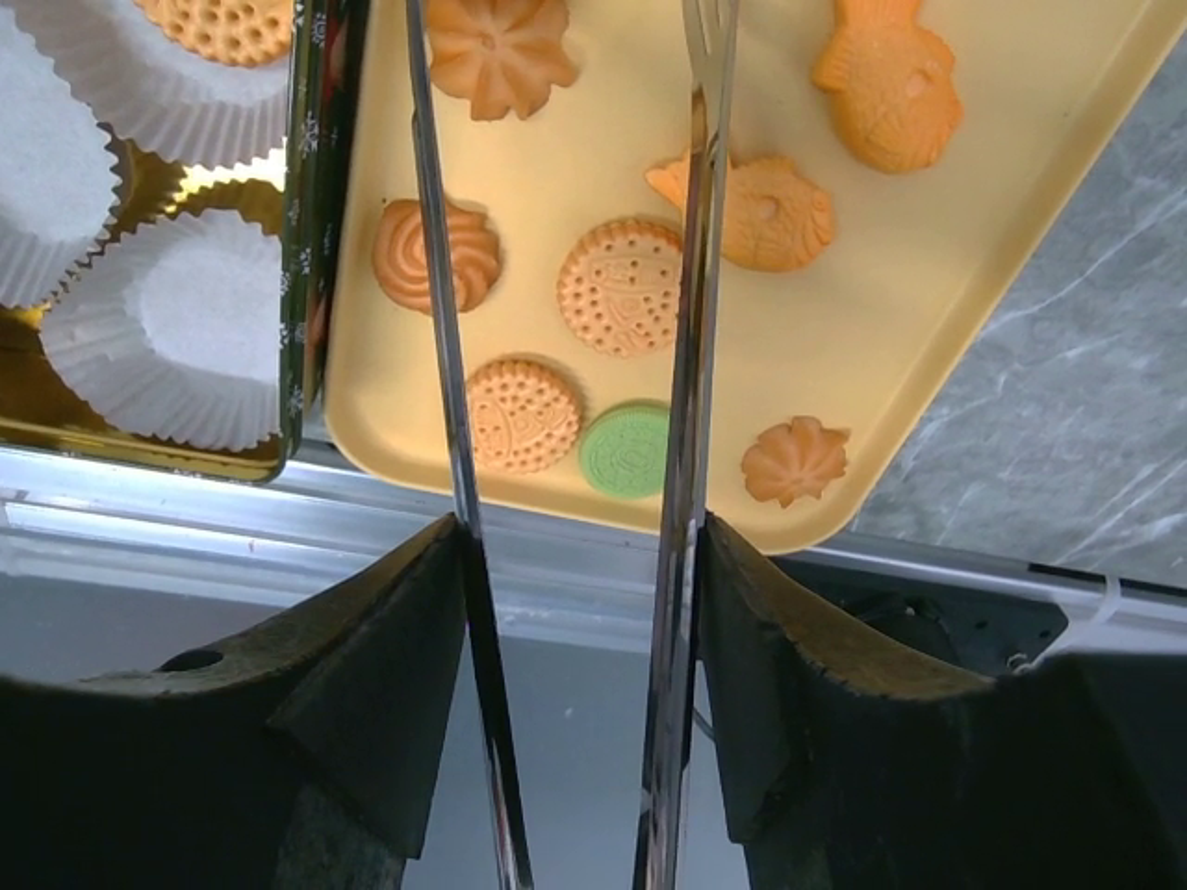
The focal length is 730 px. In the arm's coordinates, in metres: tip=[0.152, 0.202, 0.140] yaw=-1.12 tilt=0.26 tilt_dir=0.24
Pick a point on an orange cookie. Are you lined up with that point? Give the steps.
Orange cookie: pixel (620, 277)
Where the gripper would land: (575, 290)
Offset right in the picture ≈ 0.014 m
Offset up in the picture ≈ 0.004 m
Picture right, in the arm's axes = (cos(yaw), sin(yaw)) = (cos(-1.12), sin(-1.12)) = (0.436, -0.900)
Picture up, in the arm's axes = (-sin(yaw), cos(yaw)) = (0.900, 0.436)
Move = offset right × picture right + offset up × picture up = 0.014 × (0.436, -0.900) + 0.004 × (0.900, 0.436) = (0.010, -0.011) m
Target = tip + move = (0.152, 0.202) + (0.010, -0.011) = (0.162, 0.191) m
Length of the move = √(0.010² + (-0.011)²) = 0.015 m
Lined up (within 0.02 m)? 0.015 < 0.02, so yes
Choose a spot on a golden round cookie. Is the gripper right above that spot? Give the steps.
Golden round cookie: pixel (232, 32)
Where the gripper would land: (575, 290)
Offset right in the picture ≈ -0.087 m
Offset up in the picture ≈ 0.080 m
Picture right, in the arm's axes = (cos(yaw), sin(yaw)) = (cos(-1.12), sin(-1.12)) = (0.436, -0.900)
Picture up, in the arm's axes = (-sin(yaw), cos(yaw)) = (0.900, 0.436)
Move = offset right × picture right + offset up × picture up = -0.087 × (0.436, -0.900) + 0.080 × (0.900, 0.436) = (0.034, 0.113) m
Target = tip + move = (0.152, 0.202) + (0.034, 0.113) = (0.186, 0.315) m
Length of the move = √(0.034² + 0.113²) = 0.118 m
Lined up (within 0.02 m)? 0.118 ≥ 0.02, so no
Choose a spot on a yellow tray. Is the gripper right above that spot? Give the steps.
Yellow tray: pixel (850, 342)
Where the gripper would land: (575, 290)
Offset right in the picture ≈ 0.103 m
Offset up in the picture ≈ -0.029 m
Picture right, in the arm's axes = (cos(yaw), sin(yaw)) = (cos(-1.12), sin(-1.12)) = (0.436, -0.900)
Picture up, in the arm's axes = (-sin(yaw), cos(yaw)) = (0.900, 0.436)
Move = offset right × picture right + offset up × picture up = 0.103 × (0.436, -0.900) + (-0.029) × (0.900, 0.436) = (0.019, -0.105) m
Target = tip + move = (0.152, 0.202) + (0.019, -0.105) = (0.171, 0.097) m
Length of the move = √(0.019² + (-0.105)²) = 0.107 m
Lined up (within 0.02 m)? 0.107 ≥ 0.02, so no
